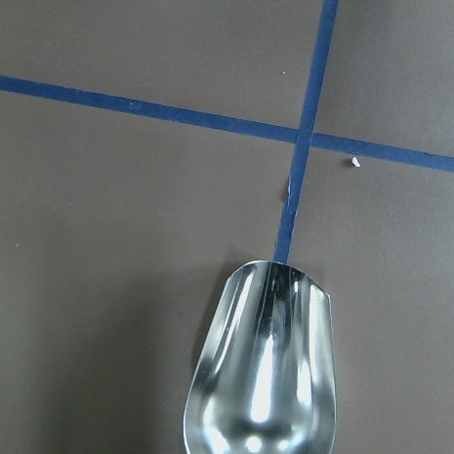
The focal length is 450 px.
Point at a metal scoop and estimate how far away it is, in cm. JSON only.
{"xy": [262, 392], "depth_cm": 30.0}
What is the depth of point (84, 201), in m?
0.319
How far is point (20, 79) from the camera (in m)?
0.315
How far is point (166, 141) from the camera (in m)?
0.316
